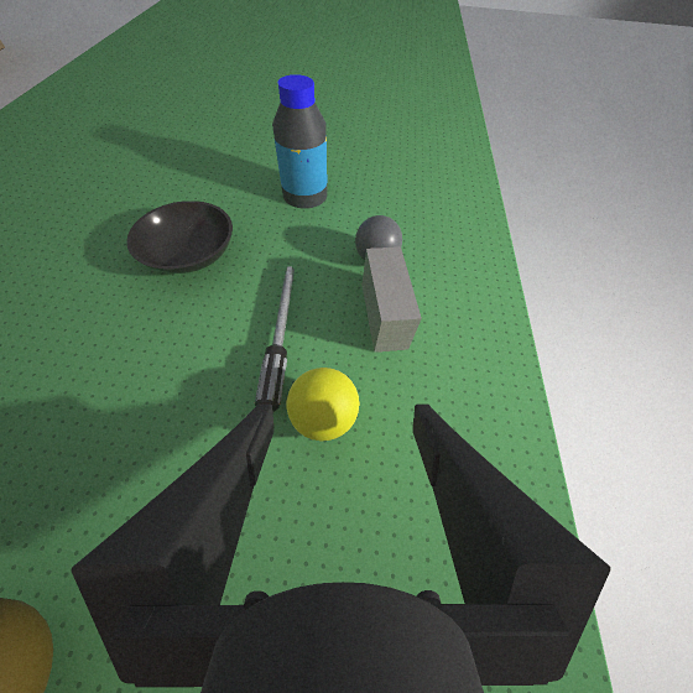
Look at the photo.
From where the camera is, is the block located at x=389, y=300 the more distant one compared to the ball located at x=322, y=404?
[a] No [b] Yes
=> b
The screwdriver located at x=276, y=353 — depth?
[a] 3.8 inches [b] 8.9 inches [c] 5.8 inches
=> b
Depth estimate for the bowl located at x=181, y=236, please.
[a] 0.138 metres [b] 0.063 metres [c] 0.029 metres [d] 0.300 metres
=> d
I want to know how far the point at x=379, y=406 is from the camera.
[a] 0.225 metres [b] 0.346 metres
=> a
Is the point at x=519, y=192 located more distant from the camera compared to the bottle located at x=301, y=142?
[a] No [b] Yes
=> b
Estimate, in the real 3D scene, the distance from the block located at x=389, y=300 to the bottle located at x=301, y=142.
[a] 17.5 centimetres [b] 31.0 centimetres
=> a
